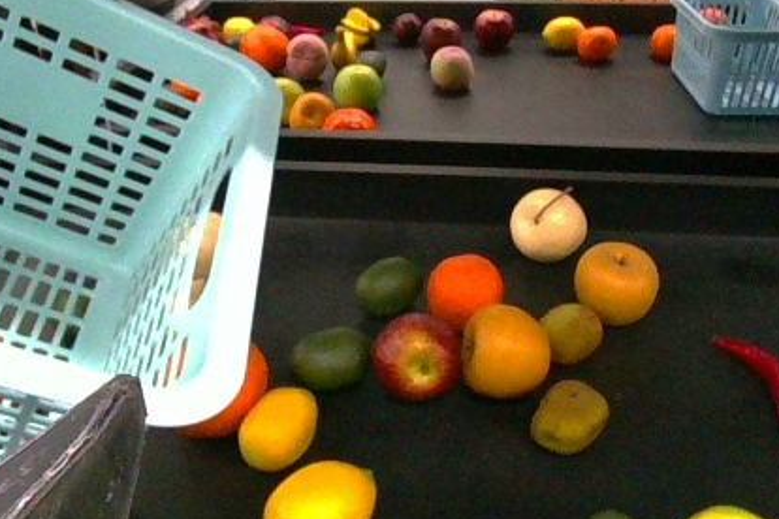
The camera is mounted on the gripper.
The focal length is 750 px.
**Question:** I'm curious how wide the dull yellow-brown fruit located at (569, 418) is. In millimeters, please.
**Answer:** 53mm

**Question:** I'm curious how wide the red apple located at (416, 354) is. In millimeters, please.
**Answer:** 78mm

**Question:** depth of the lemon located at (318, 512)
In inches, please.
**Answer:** 20.8in

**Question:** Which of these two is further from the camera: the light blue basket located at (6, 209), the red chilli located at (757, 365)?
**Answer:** the red chilli

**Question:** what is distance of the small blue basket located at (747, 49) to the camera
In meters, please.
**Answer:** 1.235m

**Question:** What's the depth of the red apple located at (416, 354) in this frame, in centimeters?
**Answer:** 66.4cm

